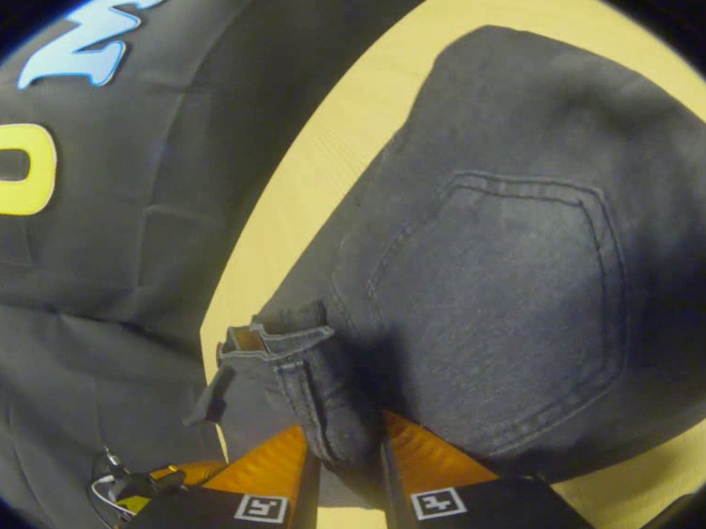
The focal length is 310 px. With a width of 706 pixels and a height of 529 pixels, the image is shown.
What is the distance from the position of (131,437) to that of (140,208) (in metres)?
1.016

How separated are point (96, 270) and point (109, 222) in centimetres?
20.1

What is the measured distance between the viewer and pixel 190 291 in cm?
77.6

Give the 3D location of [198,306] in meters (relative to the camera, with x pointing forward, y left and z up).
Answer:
(0.828, 0.479, -0.138)

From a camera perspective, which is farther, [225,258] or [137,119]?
[225,258]

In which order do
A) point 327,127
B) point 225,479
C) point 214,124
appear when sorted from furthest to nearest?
point 214,124, point 327,127, point 225,479

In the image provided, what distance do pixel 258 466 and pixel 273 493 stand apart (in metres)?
0.023

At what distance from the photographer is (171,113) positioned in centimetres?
42.6

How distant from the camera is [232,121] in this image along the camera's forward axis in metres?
0.489

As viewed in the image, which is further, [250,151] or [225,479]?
[250,151]

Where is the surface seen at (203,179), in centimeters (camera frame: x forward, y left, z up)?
(56.0, 31.7, 21.6)

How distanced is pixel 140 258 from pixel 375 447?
792 mm

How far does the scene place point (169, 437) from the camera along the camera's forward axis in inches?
32.31

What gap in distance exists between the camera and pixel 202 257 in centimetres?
70.6

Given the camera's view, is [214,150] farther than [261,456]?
Yes

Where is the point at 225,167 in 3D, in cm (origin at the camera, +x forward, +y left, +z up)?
(55.7, 26.4, 23.9)

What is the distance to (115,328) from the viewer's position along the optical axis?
29.75 inches

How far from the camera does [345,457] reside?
0.339ft

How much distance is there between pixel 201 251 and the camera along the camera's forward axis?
694 mm

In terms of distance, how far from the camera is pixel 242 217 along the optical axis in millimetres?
664

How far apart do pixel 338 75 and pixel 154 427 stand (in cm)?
140.1

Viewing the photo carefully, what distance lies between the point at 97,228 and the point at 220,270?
0.375m

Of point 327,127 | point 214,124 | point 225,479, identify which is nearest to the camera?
point 225,479
